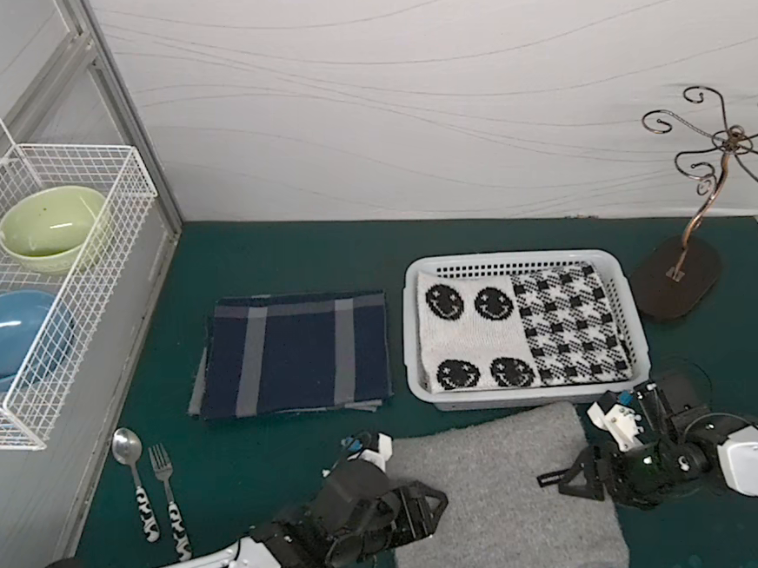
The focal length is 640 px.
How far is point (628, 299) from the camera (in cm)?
99.2
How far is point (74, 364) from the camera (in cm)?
64.7
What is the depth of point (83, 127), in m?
0.97
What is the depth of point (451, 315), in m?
0.97
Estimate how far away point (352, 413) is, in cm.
97.1
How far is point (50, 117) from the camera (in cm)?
83.8
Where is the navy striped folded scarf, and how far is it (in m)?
(262, 353), 1.013 m
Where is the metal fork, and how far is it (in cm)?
(161, 464), 91.9 cm
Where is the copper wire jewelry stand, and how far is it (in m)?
(675, 278), 1.124 m
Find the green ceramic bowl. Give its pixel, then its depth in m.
(47, 229), 0.746 m
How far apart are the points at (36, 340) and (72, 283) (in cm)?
7.9
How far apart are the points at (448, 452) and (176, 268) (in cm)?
63.9
